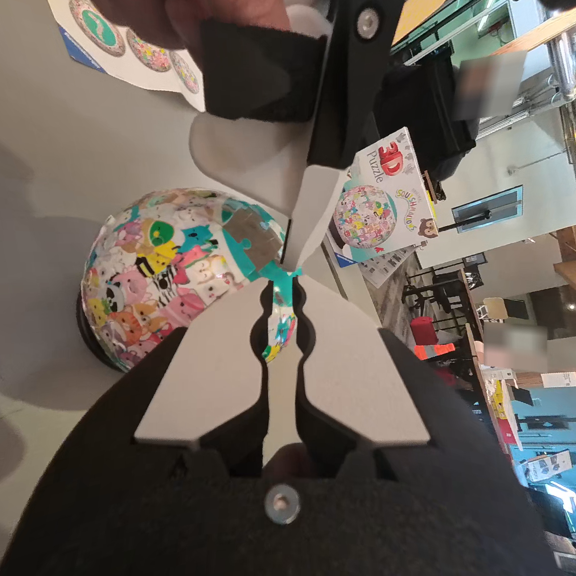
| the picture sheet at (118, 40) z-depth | 28.4cm |
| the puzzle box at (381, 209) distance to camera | 54.9cm |
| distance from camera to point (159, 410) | 6.7cm |
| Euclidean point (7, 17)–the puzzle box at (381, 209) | 50.1cm |
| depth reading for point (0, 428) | 14.3cm |
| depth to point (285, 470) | 11.9cm |
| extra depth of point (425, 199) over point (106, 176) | 28.2cm |
